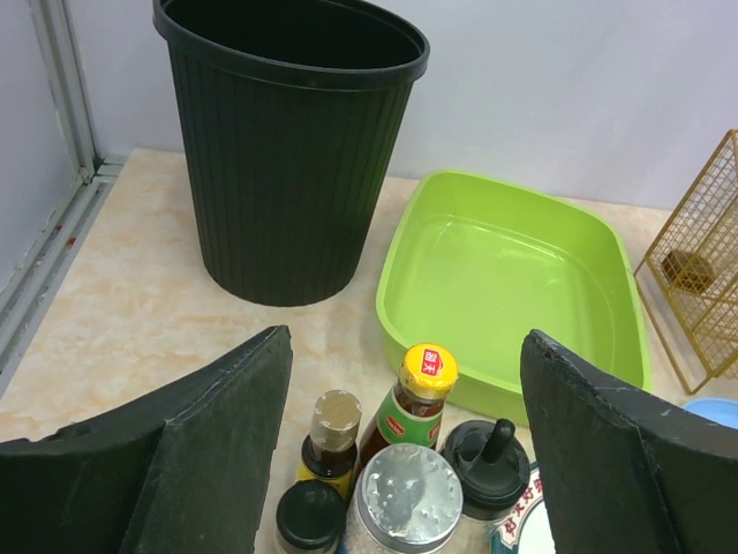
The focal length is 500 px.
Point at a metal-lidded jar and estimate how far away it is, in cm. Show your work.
Pixel: (405, 510)
Endpoints: (353, 498), (461, 498)
Size in pixels = 461 - 353 = 108 px
Real size ≈ 5.9 cm
Distance = focal length * real size / size in pixels = 500 * 5.9 / 108 = 27.3 cm
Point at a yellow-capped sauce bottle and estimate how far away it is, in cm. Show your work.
Pixel: (405, 421)
Endpoints: (382, 400), (439, 419)
Size in pixels = sqrt((439 - 382)^2 + (419 - 400)^2) = 60 px
Real size ≈ 3.7 cm
Distance = focal length * real size / size in pixels = 500 * 3.7 / 60 = 30.8 cm
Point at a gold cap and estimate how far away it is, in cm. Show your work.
Pixel: (428, 368)
Endpoints: (404, 359), (454, 383)
Size in pixels = sqrt((454 - 404)^2 + (383 - 359)^2) = 55 px
Real size ≈ 3.1 cm
Distance = focal length * real size / size in pixels = 500 * 3.1 / 55 = 28.2 cm
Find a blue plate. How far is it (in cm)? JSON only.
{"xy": [737, 414], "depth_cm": 54.3}
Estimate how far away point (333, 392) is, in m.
0.301
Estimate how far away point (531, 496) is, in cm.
42.8
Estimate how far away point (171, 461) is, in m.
0.075
